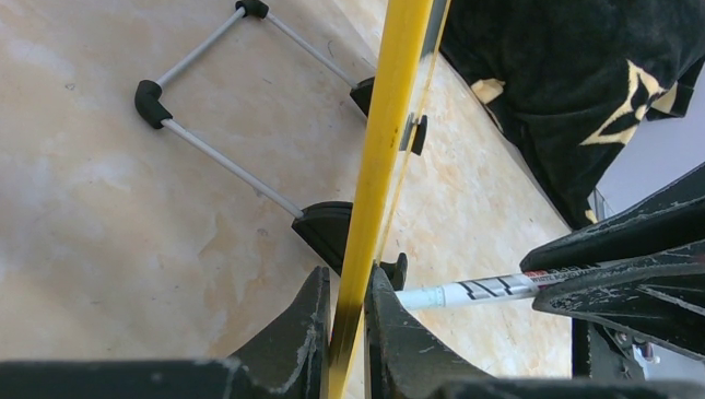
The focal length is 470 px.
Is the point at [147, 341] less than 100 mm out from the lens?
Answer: No
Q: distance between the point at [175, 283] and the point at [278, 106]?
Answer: Roughly 14.9 cm in a straight line.
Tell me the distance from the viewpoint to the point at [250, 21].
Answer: It's roughly 33.2 cm from the lens.
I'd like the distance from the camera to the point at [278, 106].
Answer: Close to 30.8 cm.
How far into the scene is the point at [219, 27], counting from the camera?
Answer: It's roughly 30.4 cm from the lens.
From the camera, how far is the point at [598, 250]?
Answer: About 18.3 cm from the camera.
